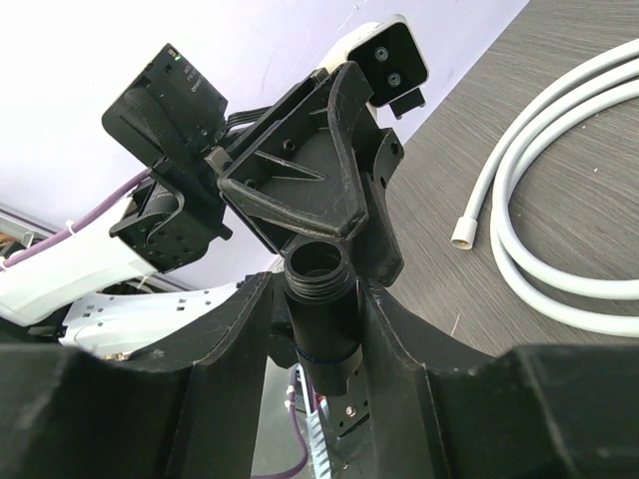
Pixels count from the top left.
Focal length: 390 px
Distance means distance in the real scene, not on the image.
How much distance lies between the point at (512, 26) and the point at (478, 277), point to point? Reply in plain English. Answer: Looks like 376 mm.
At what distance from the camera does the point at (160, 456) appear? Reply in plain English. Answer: Estimated at 56 mm.
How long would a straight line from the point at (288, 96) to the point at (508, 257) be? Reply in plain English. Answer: That's roughly 254 mm.
